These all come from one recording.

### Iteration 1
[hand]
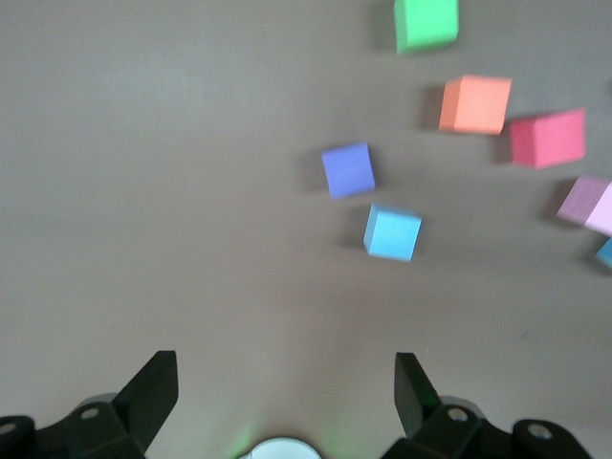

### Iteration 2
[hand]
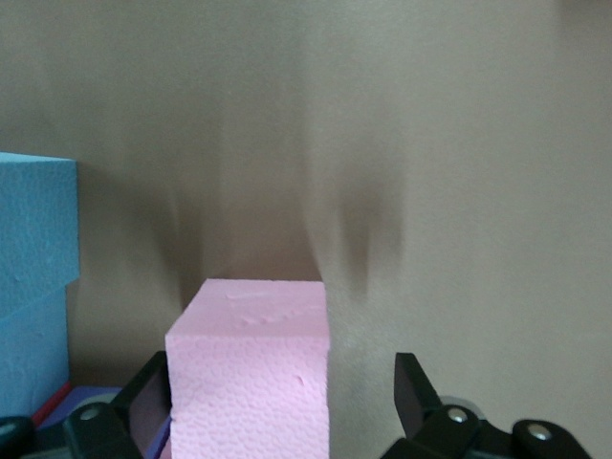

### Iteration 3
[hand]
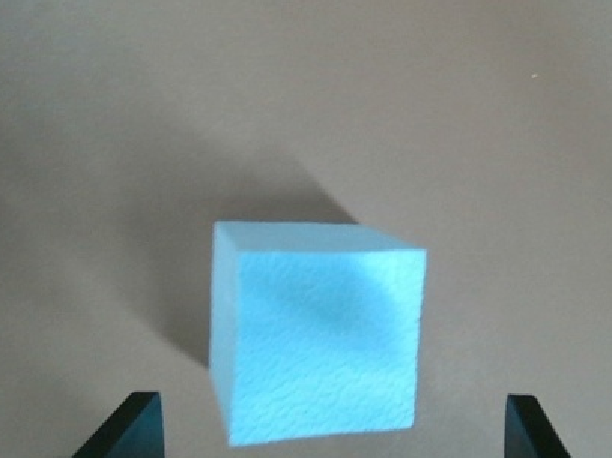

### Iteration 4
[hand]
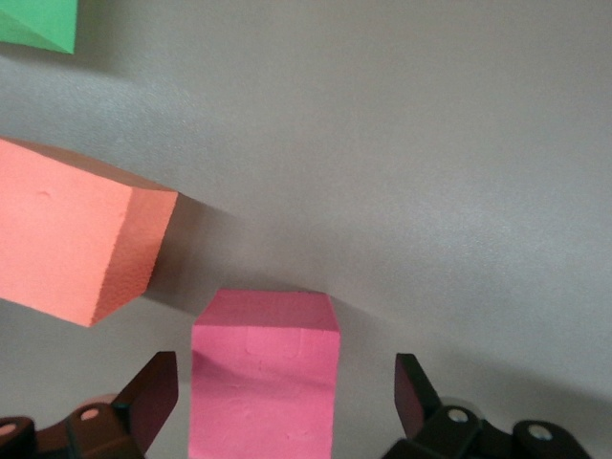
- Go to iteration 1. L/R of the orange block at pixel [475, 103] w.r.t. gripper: Right
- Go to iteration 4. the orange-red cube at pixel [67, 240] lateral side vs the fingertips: Left
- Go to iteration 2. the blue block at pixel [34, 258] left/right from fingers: Left 0.102 m
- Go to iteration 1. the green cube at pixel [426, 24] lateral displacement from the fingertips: Right 0.148 m
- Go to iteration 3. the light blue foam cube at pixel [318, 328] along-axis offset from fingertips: 0.013 m
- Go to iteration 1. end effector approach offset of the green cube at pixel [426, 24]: 0.298 m
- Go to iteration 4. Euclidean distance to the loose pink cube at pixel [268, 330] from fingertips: 0.027 m
